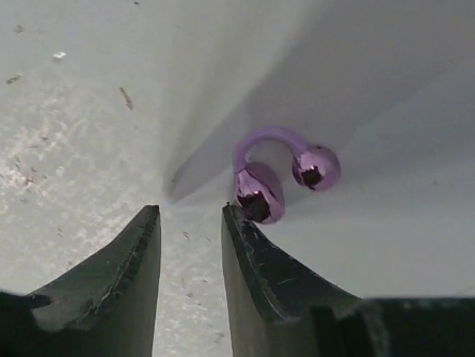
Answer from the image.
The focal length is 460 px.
### The glossy pale purple earbud within 2 centimetres of the fingers' ends?
No

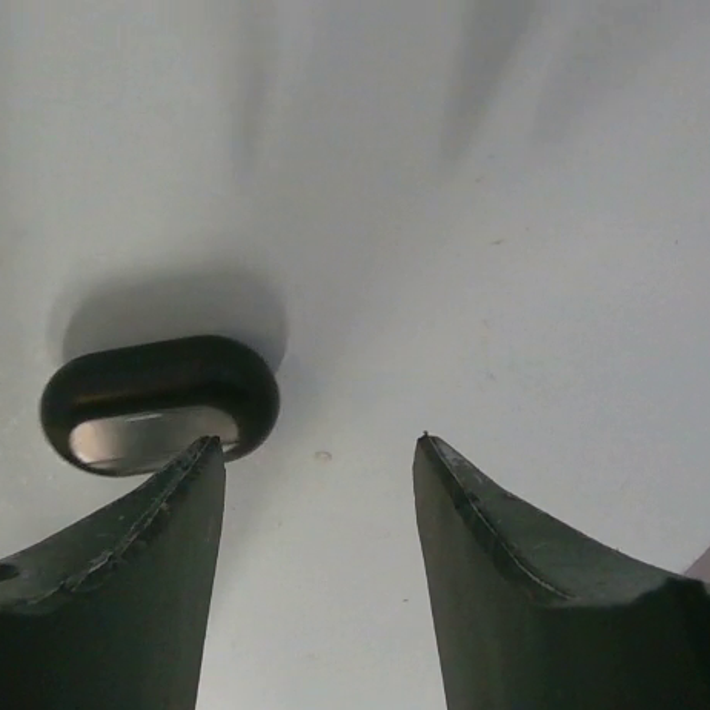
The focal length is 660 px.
### The black oval charging case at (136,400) within 8 centimetres of the fingers' ends?
Yes

